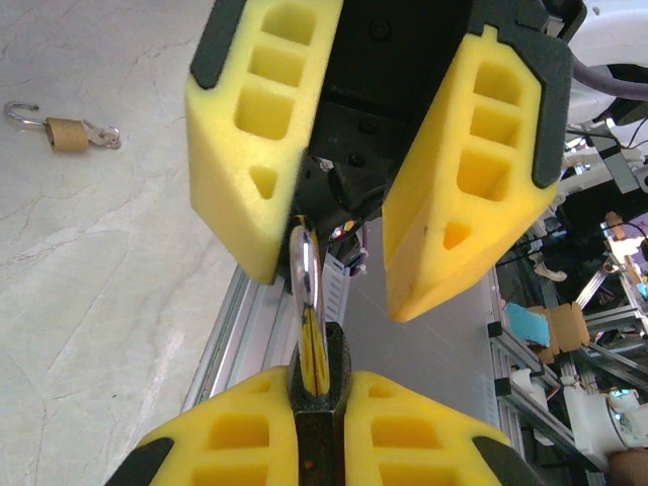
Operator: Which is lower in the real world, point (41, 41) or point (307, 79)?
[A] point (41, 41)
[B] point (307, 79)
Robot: [A] point (41, 41)
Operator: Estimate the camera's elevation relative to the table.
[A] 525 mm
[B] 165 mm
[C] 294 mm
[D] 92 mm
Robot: [C] 294 mm
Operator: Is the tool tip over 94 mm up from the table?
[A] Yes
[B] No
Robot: [A] Yes
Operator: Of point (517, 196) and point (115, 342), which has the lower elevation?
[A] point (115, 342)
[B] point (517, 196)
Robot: [A] point (115, 342)
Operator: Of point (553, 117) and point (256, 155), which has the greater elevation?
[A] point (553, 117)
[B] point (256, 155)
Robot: [A] point (553, 117)
